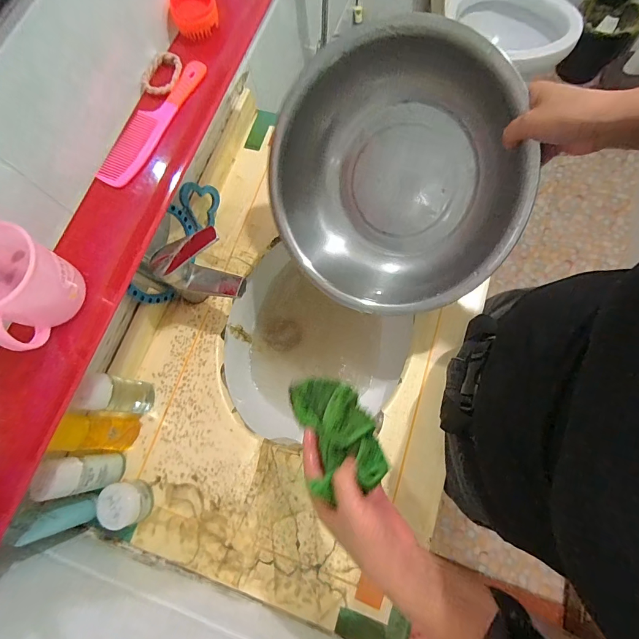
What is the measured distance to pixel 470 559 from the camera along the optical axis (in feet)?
3.709

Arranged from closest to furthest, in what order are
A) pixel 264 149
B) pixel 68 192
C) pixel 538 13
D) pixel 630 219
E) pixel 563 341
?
1. pixel 563 341
2. pixel 68 192
3. pixel 264 149
4. pixel 538 13
5. pixel 630 219

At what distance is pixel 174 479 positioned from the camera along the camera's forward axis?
56.2cm

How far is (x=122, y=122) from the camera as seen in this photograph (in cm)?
46.8

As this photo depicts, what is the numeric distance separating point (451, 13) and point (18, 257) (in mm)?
1528

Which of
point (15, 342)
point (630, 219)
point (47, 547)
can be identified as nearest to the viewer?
point (15, 342)

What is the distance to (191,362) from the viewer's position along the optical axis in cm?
61.3

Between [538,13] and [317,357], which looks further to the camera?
[538,13]

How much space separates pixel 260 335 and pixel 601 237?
137.0 centimetres

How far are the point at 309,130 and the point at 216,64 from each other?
17.1 centimetres

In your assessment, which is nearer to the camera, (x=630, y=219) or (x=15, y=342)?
(x=15, y=342)

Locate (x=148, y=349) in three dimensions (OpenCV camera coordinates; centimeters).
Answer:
(-29.2, 5.2, 62.7)

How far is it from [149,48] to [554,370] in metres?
0.596

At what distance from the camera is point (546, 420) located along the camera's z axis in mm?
306

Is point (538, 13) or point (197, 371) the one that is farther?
point (538, 13)

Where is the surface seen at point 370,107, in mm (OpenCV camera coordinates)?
(72, -297, 515)

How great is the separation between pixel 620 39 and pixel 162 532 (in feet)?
6.712

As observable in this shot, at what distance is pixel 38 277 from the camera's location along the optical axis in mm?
336

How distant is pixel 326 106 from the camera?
51.7cm

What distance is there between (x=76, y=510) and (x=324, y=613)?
14.41 inches

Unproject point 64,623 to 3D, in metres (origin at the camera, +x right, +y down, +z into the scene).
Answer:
(-0.249, 0.298, 0.360)

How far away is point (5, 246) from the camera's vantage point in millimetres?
365

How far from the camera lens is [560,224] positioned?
1.423 meters
